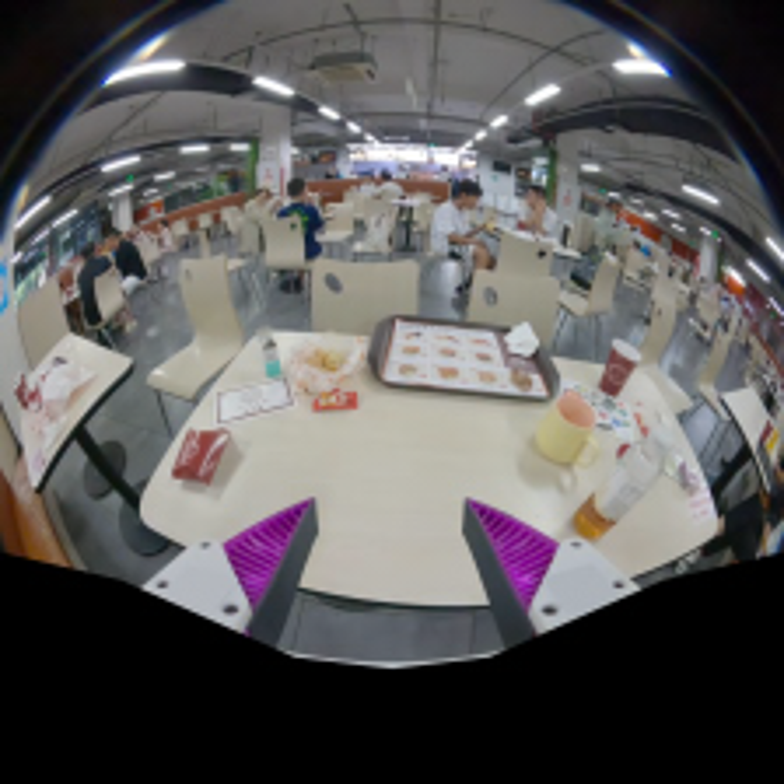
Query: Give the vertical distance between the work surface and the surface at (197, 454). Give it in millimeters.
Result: approx. 44 mm
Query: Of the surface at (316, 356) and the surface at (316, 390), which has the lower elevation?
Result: the surface at (316, 390)
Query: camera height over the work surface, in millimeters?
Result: approx. 395 mm
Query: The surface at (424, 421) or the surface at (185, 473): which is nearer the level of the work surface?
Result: the surface at (424, 421)
